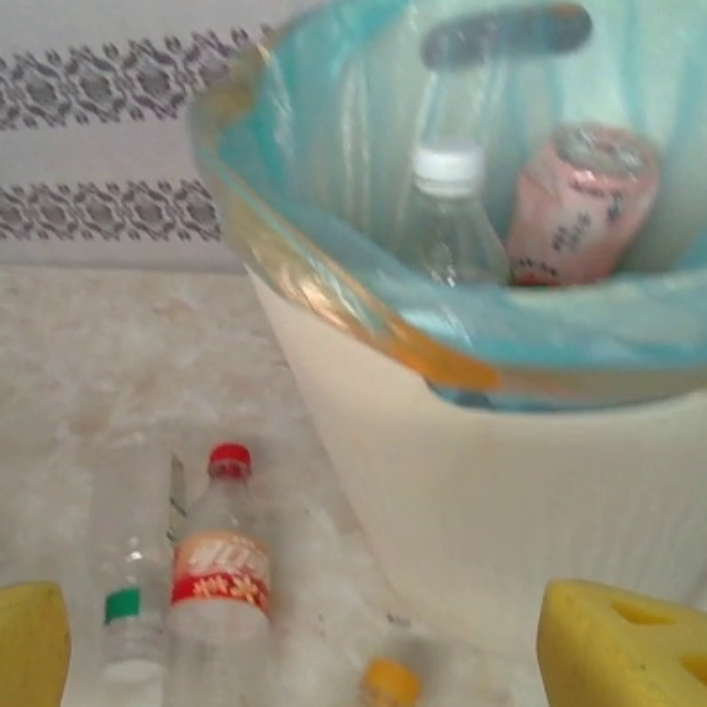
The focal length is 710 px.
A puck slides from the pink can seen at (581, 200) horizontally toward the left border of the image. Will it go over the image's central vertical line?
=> yes
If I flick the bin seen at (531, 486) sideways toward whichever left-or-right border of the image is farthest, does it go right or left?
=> left
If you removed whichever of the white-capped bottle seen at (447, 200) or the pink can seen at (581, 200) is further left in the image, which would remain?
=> the pink can
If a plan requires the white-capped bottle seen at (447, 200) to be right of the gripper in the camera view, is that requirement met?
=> yes
